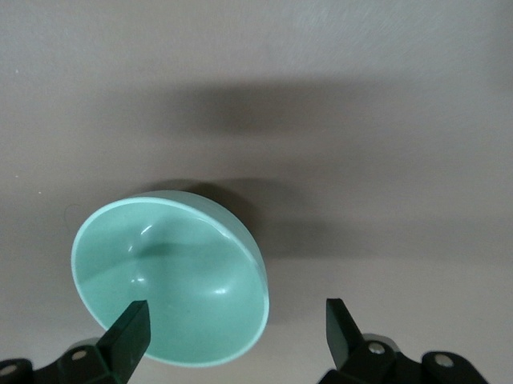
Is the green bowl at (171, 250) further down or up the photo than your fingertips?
Up.
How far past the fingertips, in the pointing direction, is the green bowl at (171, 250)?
8.8 centimetres.
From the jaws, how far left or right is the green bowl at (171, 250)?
5.8 centimetres to the left.
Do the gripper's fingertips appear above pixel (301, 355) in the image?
Yes.
